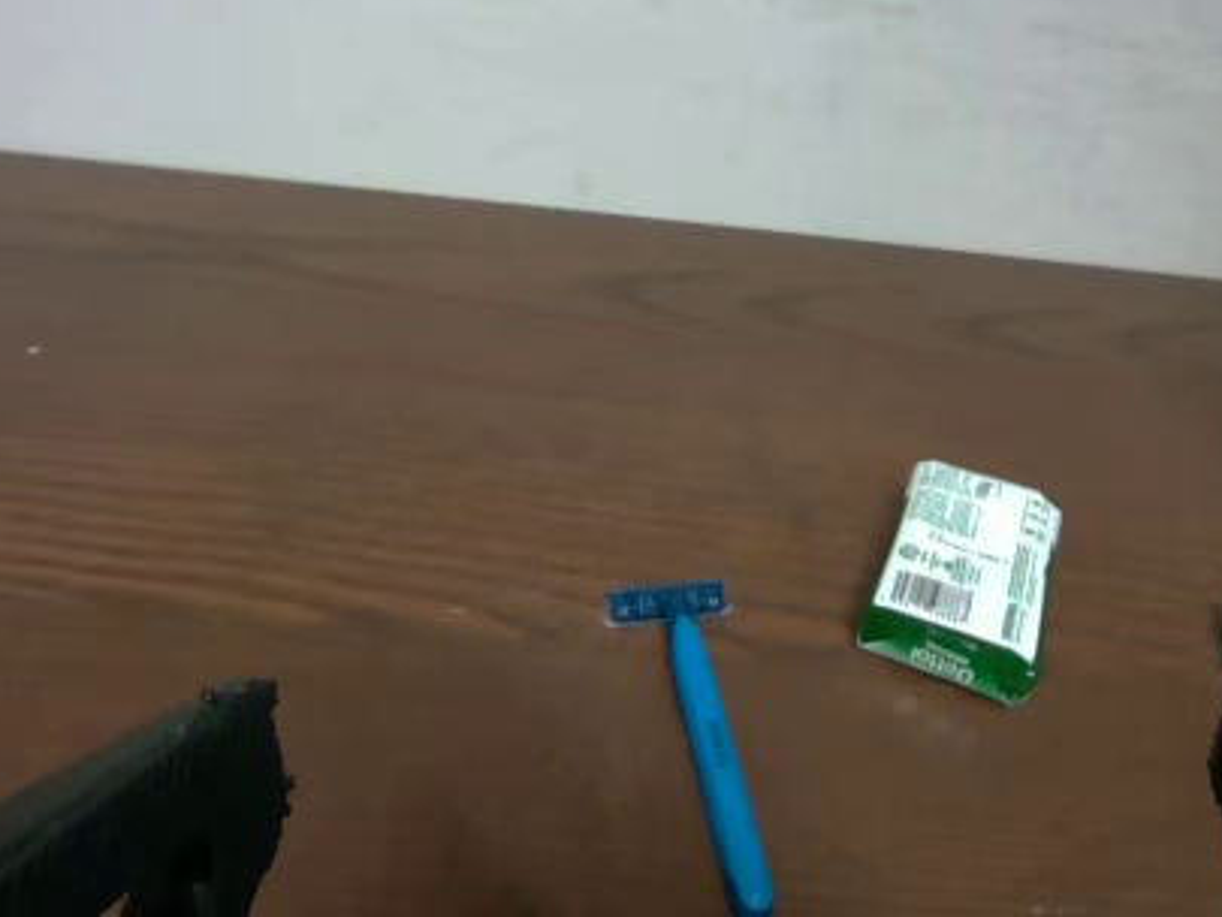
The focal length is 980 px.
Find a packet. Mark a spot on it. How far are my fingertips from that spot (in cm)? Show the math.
Where the fingertips would meet: pixel (723, 723), depth ≈ 9.5 cm
Packet: pixel (973, 571), depth ≈ 32.9 cm
Ahead = object depth - fingertip depth = 32.9 - 9.5 = 23.4 cm
Right of the fingertips ≈ 8.1 cm
Down from the fingertips ≈ 3.2 cm
Total distance = sqrt(ahead^2 + right^2 + down^2) = sqrt(23.4^2 + 8.1^2 + 3.2^2) = 25.0 cm
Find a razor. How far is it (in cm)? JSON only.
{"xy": [710, 749], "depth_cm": 27.3}
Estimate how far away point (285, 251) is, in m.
0.53
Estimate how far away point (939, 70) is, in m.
0.57
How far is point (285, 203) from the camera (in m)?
0.58
